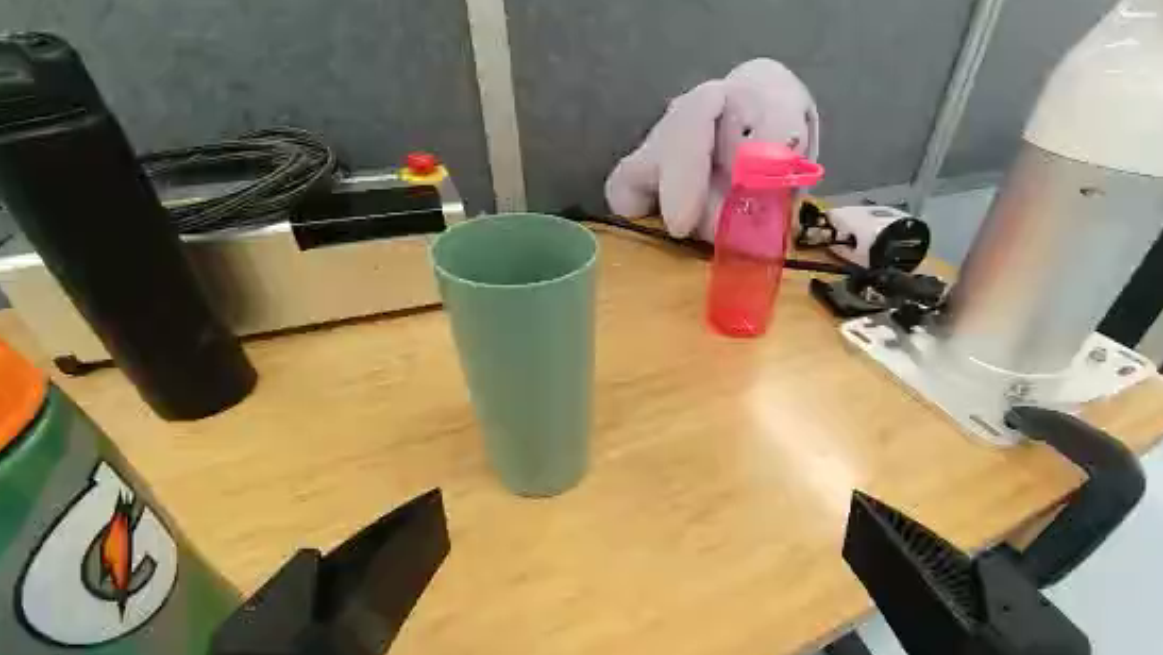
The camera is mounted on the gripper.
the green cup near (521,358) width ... 7.2 cm
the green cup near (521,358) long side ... 17.6 cm
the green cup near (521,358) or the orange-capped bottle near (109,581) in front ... the orange-capped bottle
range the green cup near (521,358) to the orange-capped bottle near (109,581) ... 16.7 cm
